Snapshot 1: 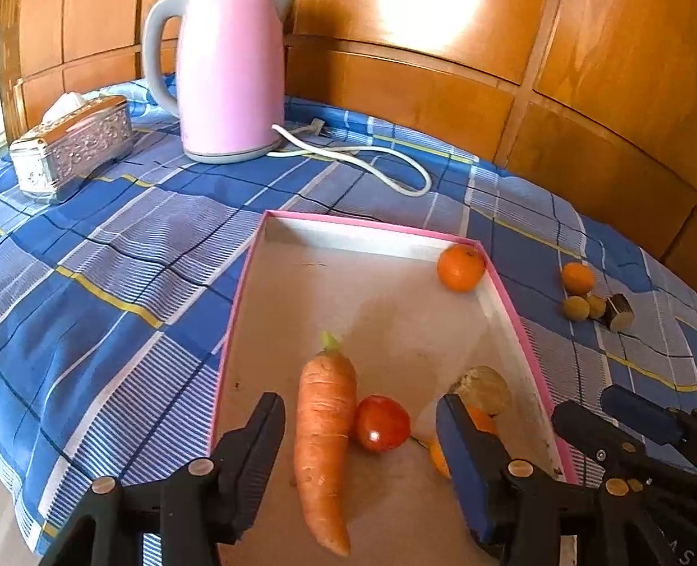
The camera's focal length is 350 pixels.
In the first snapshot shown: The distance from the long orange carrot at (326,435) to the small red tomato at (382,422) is 2.9 cm.
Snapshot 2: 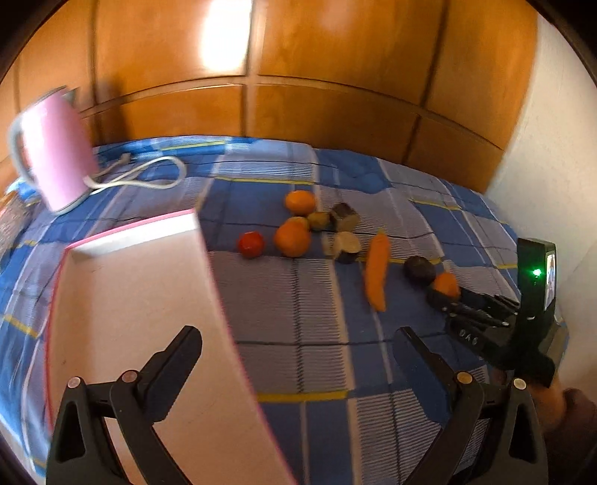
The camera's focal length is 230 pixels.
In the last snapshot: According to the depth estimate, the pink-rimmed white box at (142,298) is 18.9 cm from the camera.
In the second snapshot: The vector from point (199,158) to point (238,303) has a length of 32.0 cm.
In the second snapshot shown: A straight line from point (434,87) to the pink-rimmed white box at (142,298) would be 65.6 cm long.
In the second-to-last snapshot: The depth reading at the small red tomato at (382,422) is 15.9 cm.
